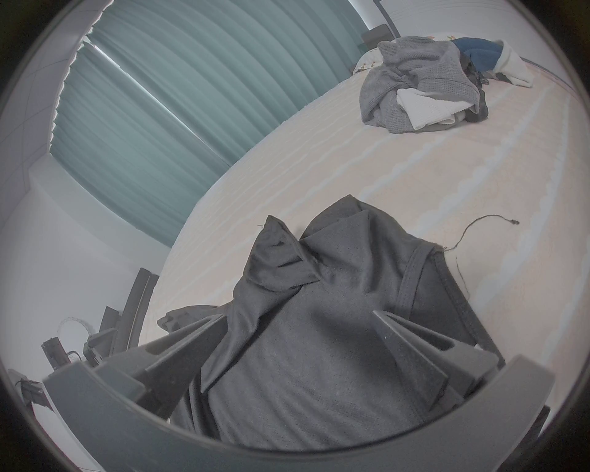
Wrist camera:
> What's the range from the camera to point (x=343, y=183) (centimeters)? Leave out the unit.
21.2
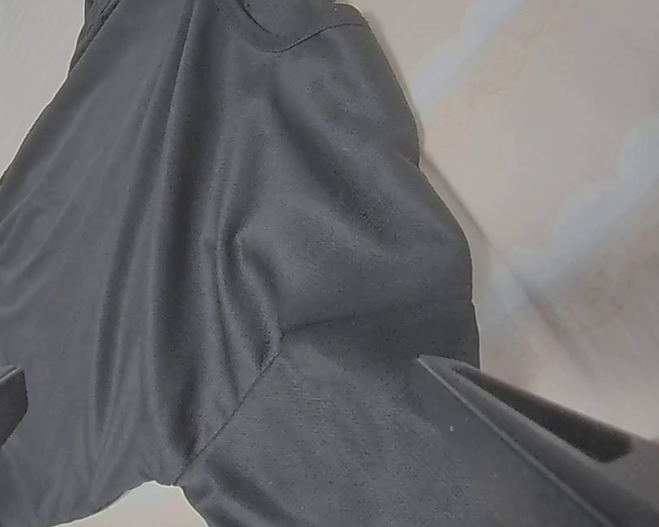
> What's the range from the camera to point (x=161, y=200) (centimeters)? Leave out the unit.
21.6
